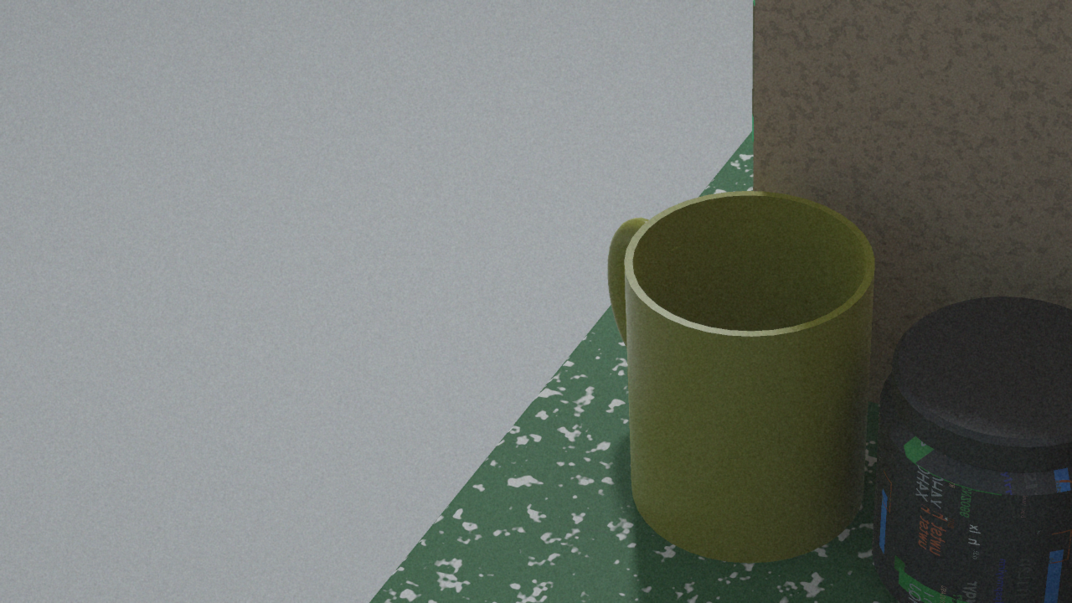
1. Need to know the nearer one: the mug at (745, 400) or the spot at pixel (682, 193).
mug at (745, 400)
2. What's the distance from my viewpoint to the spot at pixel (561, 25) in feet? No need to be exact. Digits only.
9
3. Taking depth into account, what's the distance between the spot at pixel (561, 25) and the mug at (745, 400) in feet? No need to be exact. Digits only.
6
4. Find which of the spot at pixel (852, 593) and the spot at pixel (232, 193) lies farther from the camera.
spot at pixel (232, 193)
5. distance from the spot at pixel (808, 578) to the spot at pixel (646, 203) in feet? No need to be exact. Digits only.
5
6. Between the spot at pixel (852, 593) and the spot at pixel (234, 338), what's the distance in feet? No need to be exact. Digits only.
5
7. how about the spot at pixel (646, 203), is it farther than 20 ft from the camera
no
